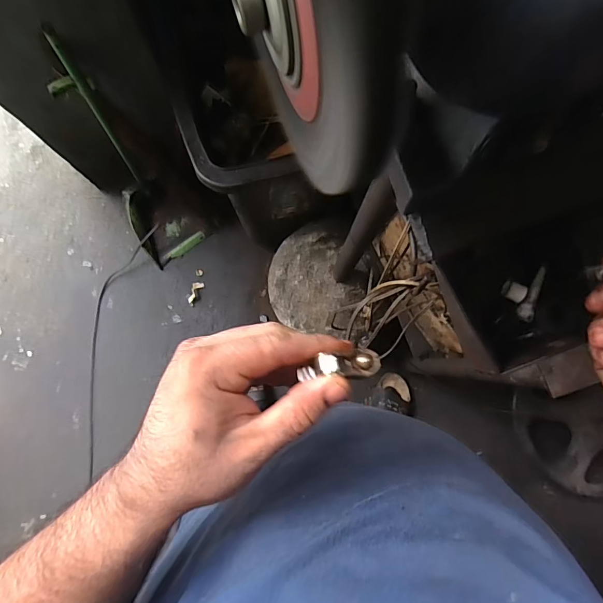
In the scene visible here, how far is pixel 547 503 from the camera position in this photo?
49.78 inches

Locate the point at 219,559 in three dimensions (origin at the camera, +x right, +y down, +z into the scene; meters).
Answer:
(-0.051, 0.161, 0.247)

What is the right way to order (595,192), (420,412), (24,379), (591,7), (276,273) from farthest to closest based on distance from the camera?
(24,379)
(420,412)
(276,273)
(595,192)
(591,7)

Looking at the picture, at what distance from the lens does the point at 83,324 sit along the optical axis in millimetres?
1423

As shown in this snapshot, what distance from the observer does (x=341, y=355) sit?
0.215m

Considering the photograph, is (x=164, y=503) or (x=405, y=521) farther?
(x=405, y=521)

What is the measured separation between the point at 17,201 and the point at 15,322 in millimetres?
484

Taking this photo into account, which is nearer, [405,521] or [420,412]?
[405,521]

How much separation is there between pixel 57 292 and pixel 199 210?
0.625m

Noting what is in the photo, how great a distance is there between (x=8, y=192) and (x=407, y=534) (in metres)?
1.907

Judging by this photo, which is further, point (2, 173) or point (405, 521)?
point (2, 173)

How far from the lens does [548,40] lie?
5.09 inches

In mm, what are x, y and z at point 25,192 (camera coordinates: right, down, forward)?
(-1084, -427, 1555)

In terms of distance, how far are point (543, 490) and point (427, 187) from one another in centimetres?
140.5

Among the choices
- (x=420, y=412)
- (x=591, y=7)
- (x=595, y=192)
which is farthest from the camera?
(x=420, y=412)

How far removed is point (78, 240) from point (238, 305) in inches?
25.68

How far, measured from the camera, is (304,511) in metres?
0.238

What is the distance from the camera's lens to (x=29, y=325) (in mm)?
1452

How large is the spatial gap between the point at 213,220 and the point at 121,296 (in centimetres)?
43.3

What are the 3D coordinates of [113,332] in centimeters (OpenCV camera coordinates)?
(-67.2, 11.0, 141.3)

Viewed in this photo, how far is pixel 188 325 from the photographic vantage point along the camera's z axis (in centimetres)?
137.1

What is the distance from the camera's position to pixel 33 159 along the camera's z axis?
1.591m

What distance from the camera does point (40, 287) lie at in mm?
1459
